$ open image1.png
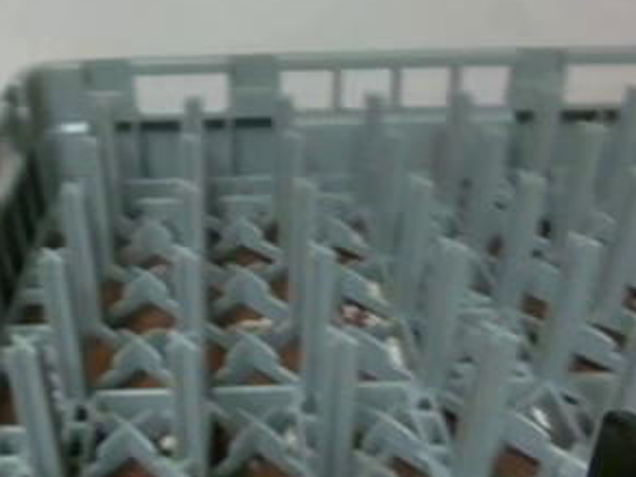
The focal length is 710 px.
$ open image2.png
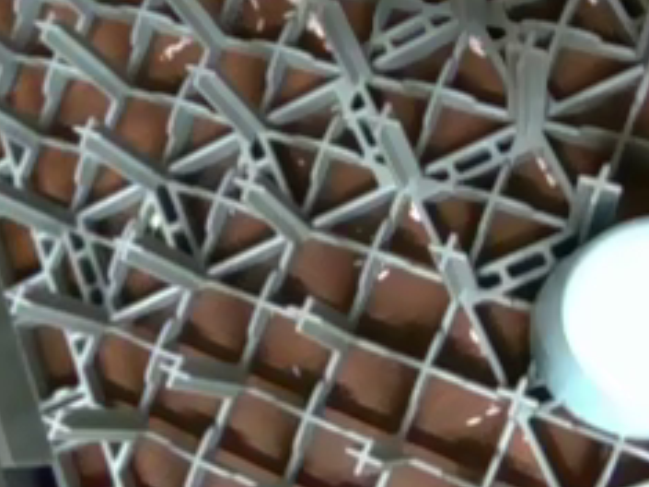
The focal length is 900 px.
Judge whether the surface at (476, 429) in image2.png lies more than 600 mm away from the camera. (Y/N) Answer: N.
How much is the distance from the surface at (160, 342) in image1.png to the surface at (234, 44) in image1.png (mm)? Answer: 320 mm.
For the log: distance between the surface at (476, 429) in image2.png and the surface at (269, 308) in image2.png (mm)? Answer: 99 mm.
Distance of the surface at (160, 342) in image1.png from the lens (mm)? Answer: 341 mm.
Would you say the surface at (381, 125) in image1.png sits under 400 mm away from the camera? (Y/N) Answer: N.
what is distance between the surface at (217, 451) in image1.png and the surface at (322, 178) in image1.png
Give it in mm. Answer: 231 mm.
